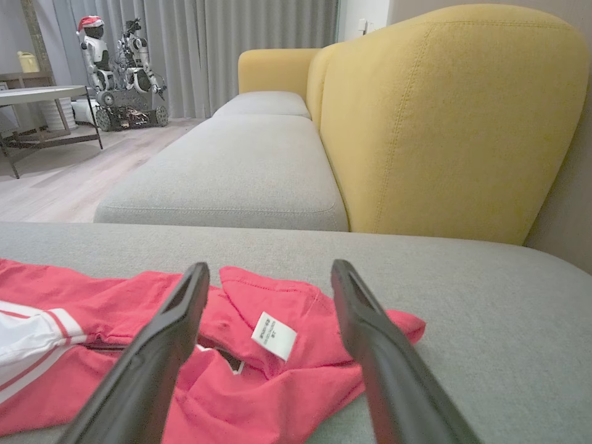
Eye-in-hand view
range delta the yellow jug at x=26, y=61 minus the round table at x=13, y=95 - 0.80 metres
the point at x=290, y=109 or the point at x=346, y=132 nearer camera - The point at x=346, y=132
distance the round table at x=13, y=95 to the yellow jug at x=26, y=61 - 1.23 metres
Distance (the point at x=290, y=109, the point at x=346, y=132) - 1.10 metres
